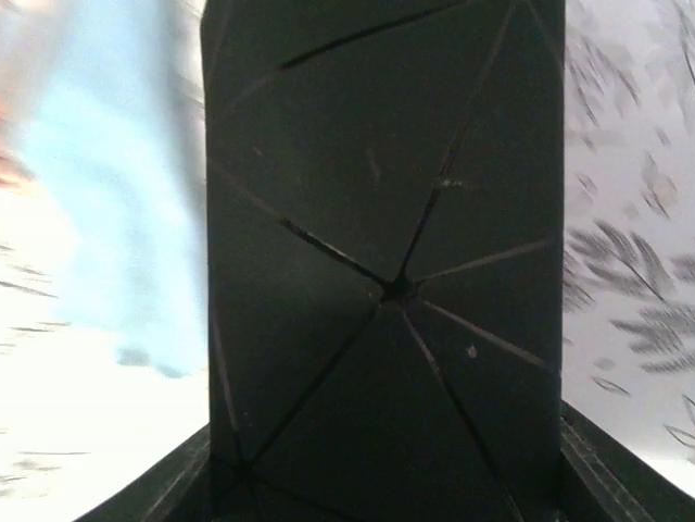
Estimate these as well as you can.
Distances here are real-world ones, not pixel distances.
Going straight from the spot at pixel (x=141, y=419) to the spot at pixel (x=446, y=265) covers 4.8 inches.
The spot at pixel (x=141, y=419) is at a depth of 5.9 inches.
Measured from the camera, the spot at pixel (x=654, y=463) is 4.6 inches away.
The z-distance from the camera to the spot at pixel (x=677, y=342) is 4.5 inches.
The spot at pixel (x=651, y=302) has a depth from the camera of 4.6 inches.
